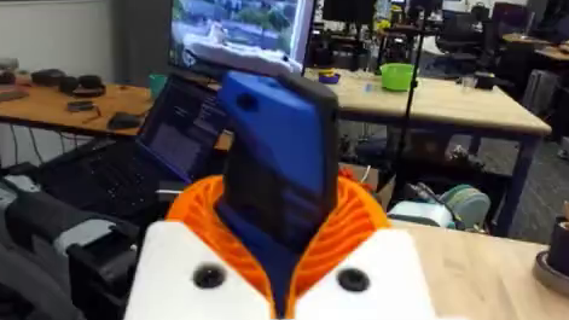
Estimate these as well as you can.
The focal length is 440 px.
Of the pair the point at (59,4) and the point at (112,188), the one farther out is the point at (59,4).
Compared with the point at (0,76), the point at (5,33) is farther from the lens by 0.33 m.
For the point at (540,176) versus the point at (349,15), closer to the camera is the point at (540,176).
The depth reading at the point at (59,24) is 2.66 m.
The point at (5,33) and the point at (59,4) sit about 0.46 m from each other.
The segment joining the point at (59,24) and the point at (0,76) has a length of 0.84 m.
